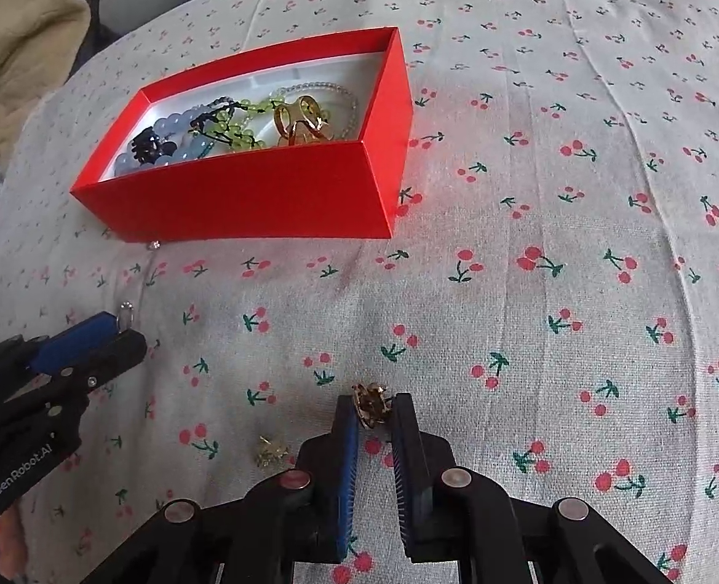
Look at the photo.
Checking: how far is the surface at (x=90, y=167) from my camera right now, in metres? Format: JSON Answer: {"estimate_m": 0.177}
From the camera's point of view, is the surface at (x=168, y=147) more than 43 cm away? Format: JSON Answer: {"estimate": false}
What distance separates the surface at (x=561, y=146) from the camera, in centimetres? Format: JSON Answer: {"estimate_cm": 16.1}
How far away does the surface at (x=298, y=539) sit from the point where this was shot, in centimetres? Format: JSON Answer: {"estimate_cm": 6.2}
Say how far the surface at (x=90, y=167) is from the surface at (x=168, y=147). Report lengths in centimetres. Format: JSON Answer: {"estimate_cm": 5.7}
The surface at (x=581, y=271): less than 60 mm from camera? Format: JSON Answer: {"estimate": false}
